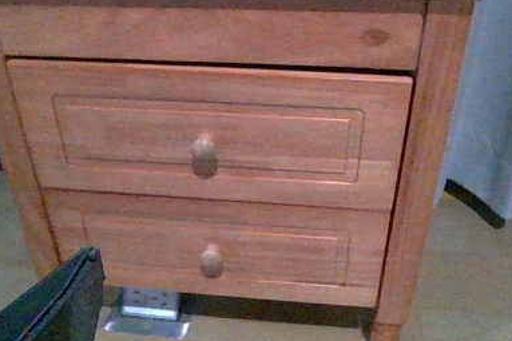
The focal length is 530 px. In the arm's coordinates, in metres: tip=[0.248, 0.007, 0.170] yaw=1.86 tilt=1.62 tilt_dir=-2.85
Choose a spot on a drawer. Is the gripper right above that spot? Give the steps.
Drawer: at (205, 135)
Going straight down, the gripper lands: below the image
Error right in the image ≈ -0.081 m
Error up in the image ≈ 0.378 m
Image right, in the arm's axes = (cos(yaw), sin(yaw)) = (cos(1.86), sin(1.86)) = (-0.285, 0.958)
Image up, in the arm's axes = (-sin(yaw), cos(yaw)) = (-0.958, -0.285)
Move = error right × image right + error up × image up = -0.081 × (-0.285, 0.958) + 0.378 × (-0.958, -0.285) = (-0.339, -0.185) m
Target = tip + move = (0.248, 0.007) + (-0.339, -0.185) = (-0.091, -0.178) m
Length of the move = √((-0.339)² + (-0.185)²) = 0.386 m
Lined up (within 0.02 m)? 0.386 ≥ 0.02, so no
